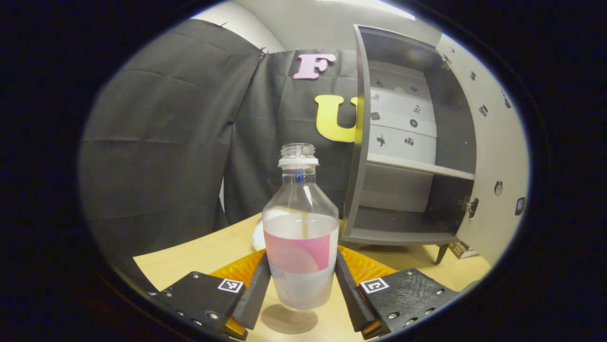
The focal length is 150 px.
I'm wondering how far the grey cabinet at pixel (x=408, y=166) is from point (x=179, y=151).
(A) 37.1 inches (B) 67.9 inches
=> (A)
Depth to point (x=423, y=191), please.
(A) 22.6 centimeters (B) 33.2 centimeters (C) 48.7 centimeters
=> (C)
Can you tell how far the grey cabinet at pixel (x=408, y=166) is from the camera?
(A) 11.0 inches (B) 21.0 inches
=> (A)
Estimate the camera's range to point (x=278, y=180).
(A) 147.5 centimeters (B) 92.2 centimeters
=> (B)
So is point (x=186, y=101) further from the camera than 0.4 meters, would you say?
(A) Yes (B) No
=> (A)
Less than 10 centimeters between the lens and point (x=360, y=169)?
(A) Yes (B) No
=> (B)
